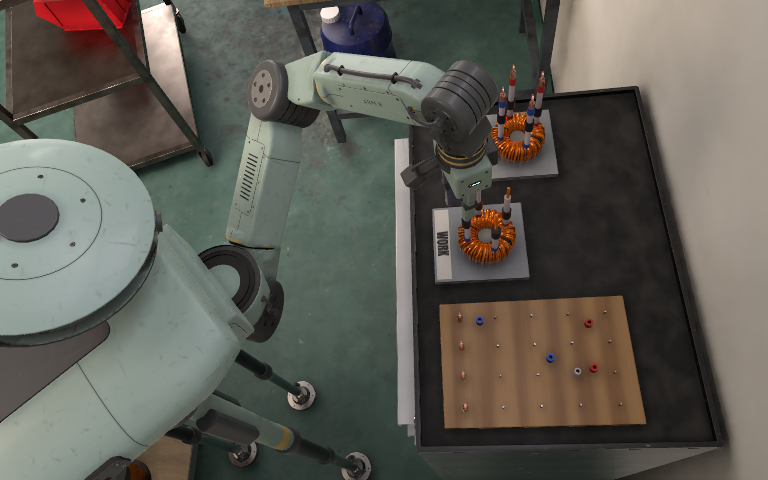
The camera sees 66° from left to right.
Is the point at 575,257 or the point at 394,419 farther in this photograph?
the point at 394,419

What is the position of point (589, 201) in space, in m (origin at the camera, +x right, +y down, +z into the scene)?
(0.379, -0.071, 1.086)

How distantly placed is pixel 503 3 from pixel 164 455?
7.345 ft

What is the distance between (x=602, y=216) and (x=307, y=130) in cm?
161.5

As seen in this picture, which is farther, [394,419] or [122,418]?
[394,419]

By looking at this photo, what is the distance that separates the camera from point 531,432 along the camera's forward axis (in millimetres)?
931

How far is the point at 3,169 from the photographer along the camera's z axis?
642 millimetres

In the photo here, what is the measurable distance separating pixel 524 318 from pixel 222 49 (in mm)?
2234

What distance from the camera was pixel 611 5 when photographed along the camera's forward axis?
4.478ft

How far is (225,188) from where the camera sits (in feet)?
7.848

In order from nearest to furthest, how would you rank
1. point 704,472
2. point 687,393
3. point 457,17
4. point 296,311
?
point 687,393, point 704,472, point 296,311, point 457,17

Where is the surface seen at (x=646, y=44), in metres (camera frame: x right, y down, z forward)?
(0.508, -0.379, 1.141)

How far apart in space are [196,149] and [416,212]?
4.894 ft

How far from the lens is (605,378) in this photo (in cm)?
94.2

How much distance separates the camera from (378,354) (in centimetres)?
200.6

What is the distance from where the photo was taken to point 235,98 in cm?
259.0

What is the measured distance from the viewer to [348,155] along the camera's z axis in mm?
2373

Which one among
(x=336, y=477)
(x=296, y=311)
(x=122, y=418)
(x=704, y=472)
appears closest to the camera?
(x=122, y=418)

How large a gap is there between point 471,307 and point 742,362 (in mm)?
406

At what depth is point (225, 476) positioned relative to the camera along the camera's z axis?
1.907 m

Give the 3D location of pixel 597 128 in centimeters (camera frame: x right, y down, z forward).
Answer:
(41.7, -21.8, 115.0)

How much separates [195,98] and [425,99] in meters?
2.200

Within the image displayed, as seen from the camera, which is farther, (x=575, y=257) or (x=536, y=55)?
(x=536, y=55)
